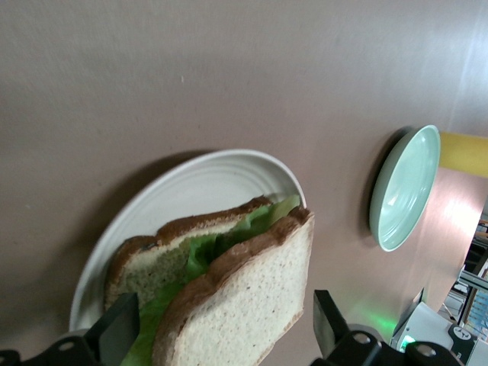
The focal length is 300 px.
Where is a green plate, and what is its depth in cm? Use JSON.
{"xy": [404, 184], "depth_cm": 47.8}
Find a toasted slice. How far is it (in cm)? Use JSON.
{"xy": [227, 318], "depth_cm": 18.0}
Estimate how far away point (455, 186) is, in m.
0.76
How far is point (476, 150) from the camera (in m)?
0.48
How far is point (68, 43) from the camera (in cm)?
13.8
